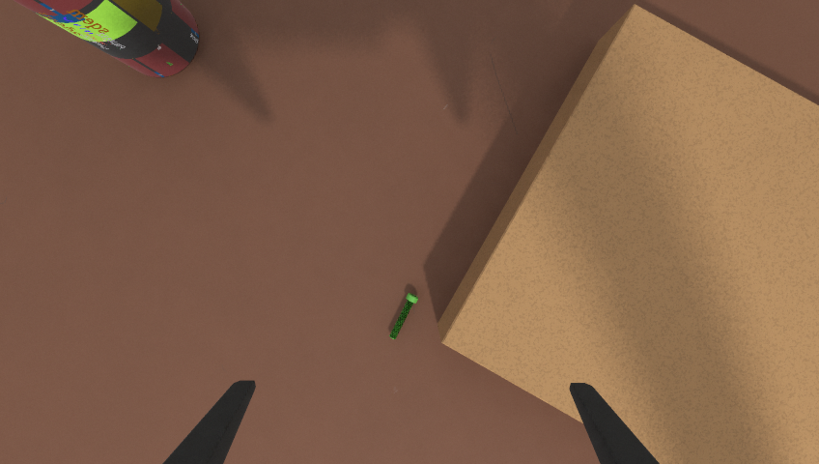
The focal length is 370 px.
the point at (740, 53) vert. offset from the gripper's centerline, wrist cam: Up by 4.1 inches
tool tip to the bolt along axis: 4.1 inches
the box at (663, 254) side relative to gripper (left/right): Right
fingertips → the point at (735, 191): 8.2 inches
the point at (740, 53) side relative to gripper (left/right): Right
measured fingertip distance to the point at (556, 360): 4.5 inches
